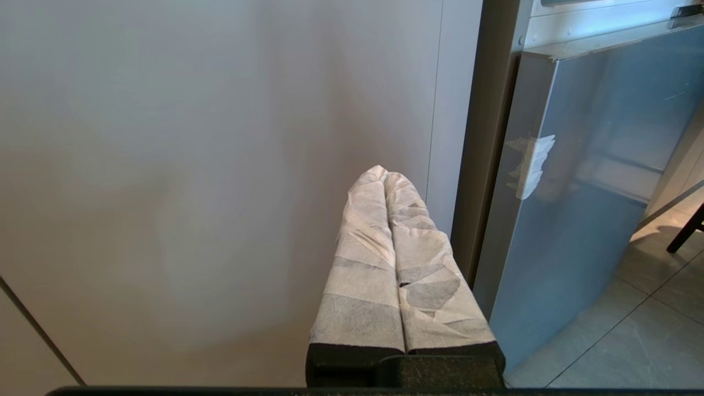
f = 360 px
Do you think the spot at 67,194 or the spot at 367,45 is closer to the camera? the spot at 67,194
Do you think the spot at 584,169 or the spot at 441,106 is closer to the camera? the spot at 441,106
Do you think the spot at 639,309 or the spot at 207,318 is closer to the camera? the spot at 207,318
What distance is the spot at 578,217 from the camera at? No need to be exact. 26 inches
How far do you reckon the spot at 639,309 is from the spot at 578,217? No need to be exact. 26 inches
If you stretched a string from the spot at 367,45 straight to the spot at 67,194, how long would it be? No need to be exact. 12 inches
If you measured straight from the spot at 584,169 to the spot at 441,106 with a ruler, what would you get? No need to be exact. 12 inches
